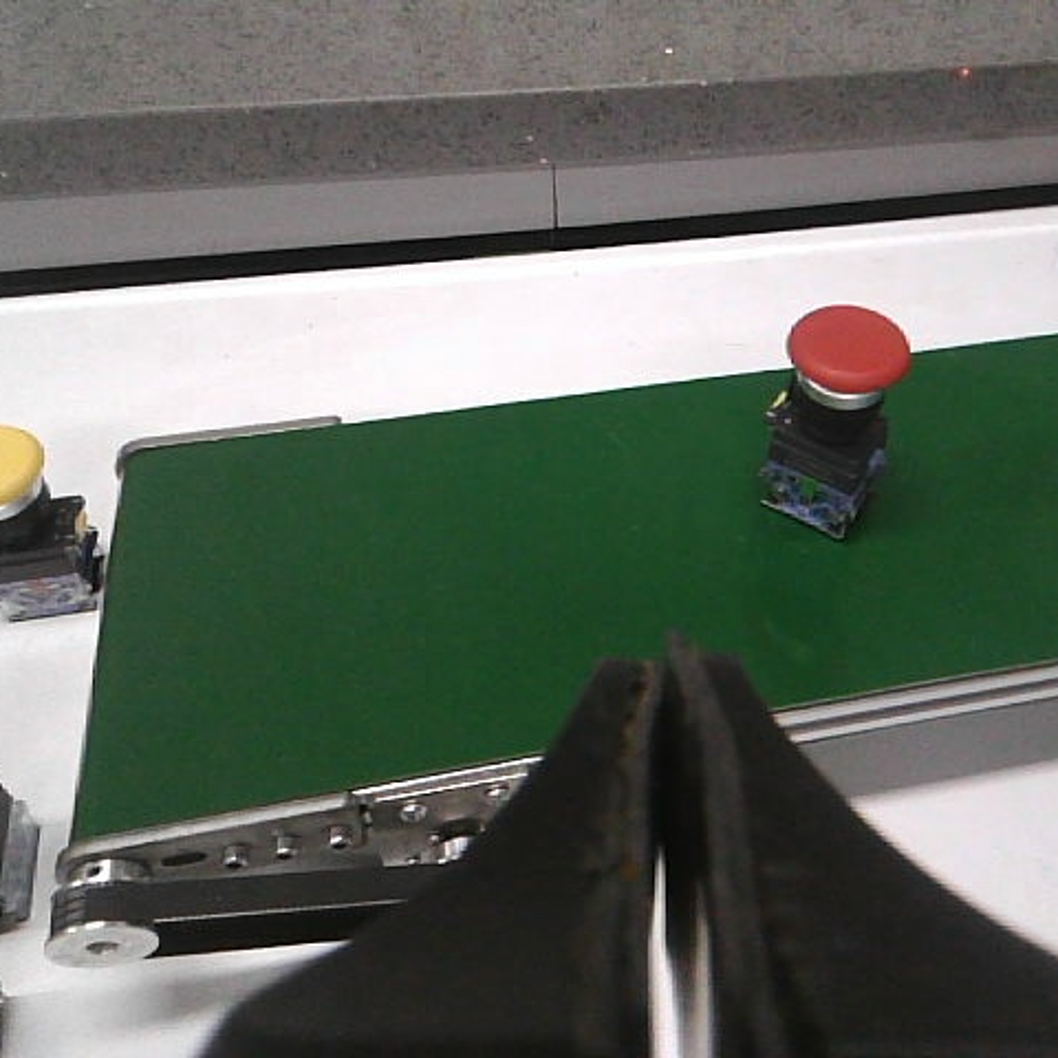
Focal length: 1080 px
The camera is separated from the red round cap by 328 millimeters.
The real-world width of the red round cap is close to 36 millimeters.
From the green conveyor belt at <362, 605> to the red round cap at <843, 347> it is 175 millimeters.
